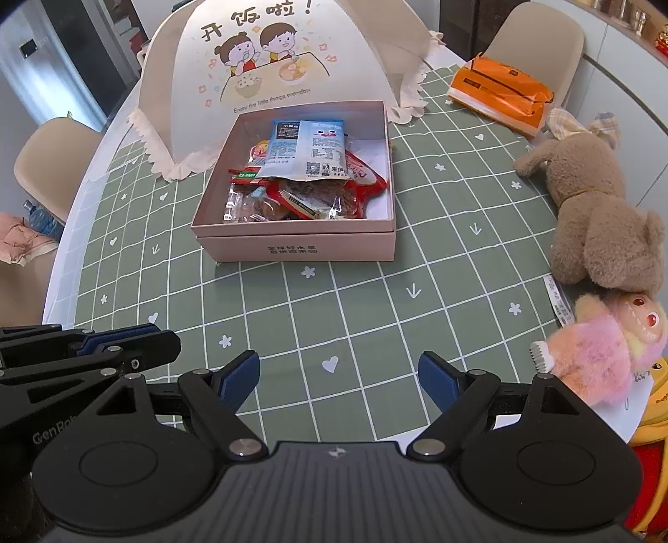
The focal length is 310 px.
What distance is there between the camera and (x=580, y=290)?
261 millimetres

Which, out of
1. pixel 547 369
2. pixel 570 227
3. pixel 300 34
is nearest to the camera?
pixel 547 369

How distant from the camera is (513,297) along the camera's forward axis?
0.280 metres

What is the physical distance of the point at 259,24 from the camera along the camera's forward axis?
339mm

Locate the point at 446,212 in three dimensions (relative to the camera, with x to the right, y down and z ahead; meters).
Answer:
(0.124, -0.075, 0.333)

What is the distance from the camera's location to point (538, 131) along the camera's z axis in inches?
13.95

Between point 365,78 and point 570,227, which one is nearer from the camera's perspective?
point 570,227

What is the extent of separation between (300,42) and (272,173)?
25.1cm

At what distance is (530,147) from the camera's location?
36.8 cm

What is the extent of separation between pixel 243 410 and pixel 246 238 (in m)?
0.166

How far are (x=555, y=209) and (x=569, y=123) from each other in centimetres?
11.7

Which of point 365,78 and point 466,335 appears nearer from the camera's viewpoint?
point 466,335

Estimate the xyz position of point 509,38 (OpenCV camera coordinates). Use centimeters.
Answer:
(68.4, -95.8, 81.6)

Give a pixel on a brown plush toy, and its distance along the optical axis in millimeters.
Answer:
(601, 226), 211 millimeters

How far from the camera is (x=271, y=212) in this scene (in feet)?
0.976

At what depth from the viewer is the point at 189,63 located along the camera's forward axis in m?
0.352

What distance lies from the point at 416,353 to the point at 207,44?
506mm

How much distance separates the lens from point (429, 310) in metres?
0.287
